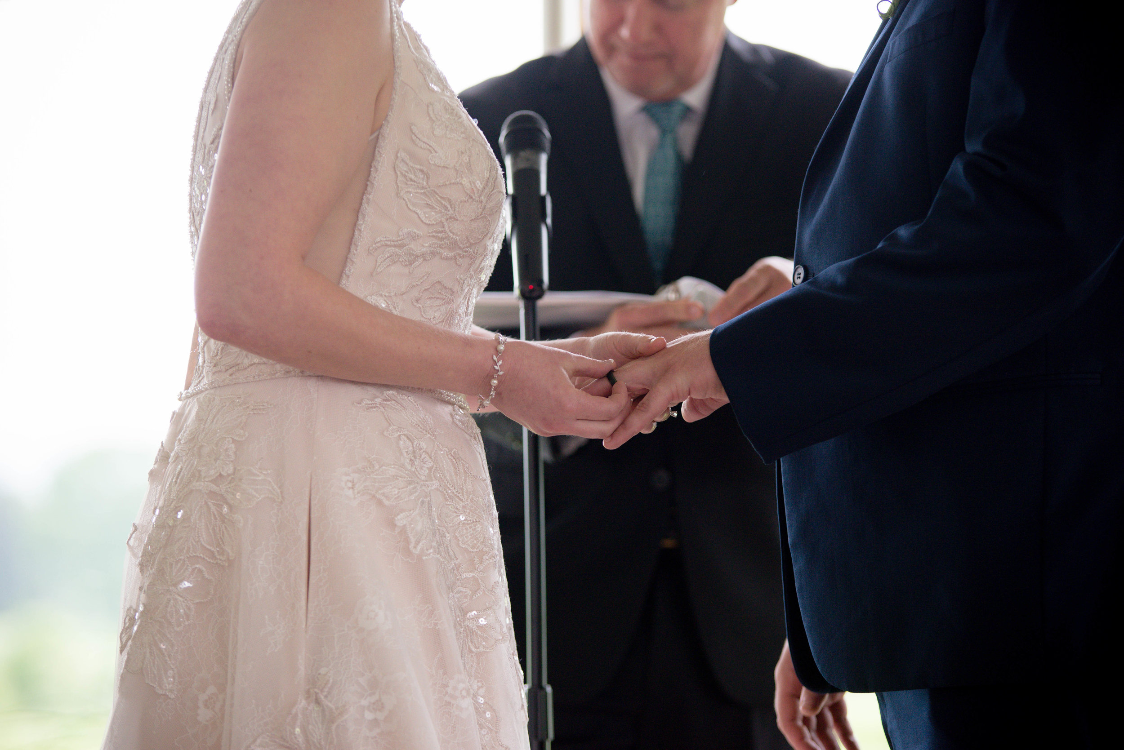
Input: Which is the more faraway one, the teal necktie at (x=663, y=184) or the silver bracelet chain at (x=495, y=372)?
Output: the teal necktie
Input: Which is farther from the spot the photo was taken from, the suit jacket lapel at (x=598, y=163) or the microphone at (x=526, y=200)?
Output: the suit jacket lapel
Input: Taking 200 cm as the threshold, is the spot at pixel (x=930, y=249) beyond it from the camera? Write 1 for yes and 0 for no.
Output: 0
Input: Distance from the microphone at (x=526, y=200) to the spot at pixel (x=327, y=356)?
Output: 30.1 cm
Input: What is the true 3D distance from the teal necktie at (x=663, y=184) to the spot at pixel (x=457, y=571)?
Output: 71.1 cm
